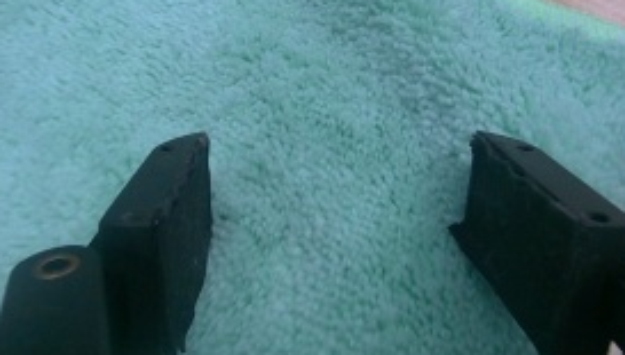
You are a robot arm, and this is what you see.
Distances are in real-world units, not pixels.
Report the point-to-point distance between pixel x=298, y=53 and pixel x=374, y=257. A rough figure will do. 5 centimeters
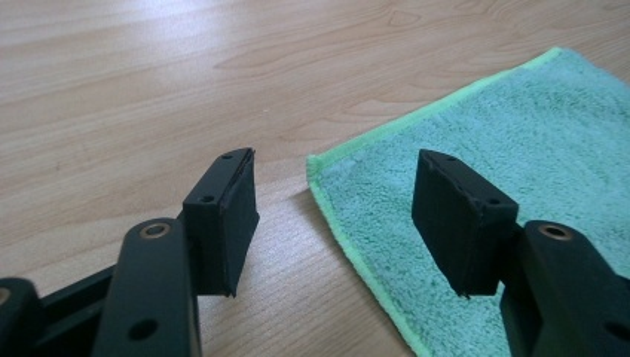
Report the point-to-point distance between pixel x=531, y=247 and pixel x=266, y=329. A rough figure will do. 9 centimeters
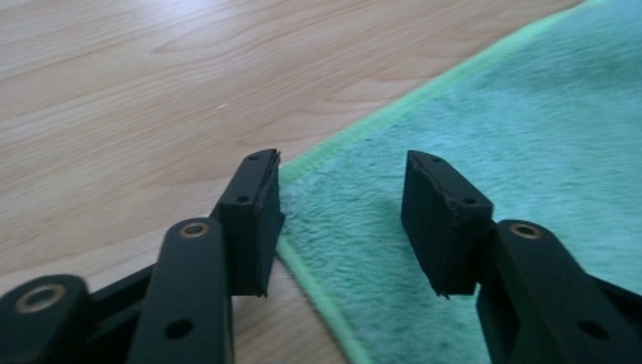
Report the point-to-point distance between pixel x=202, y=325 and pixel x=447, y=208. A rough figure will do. 5 centimeters
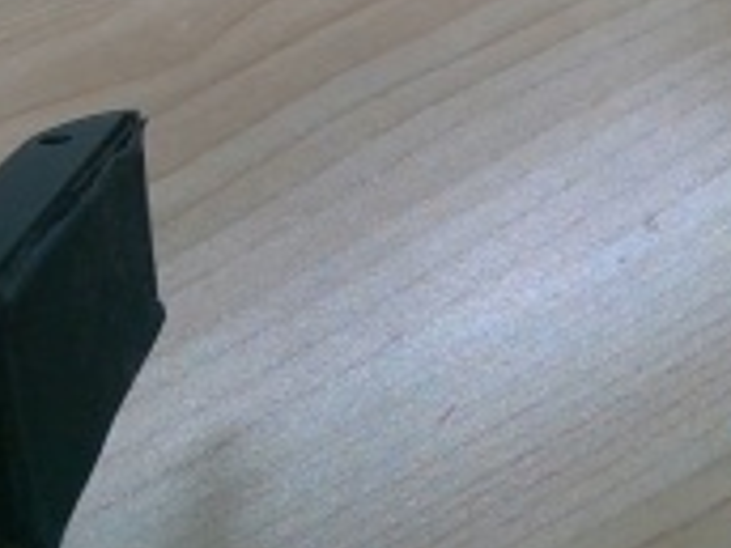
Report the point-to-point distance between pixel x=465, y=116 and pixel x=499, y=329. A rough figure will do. 4 centimeters
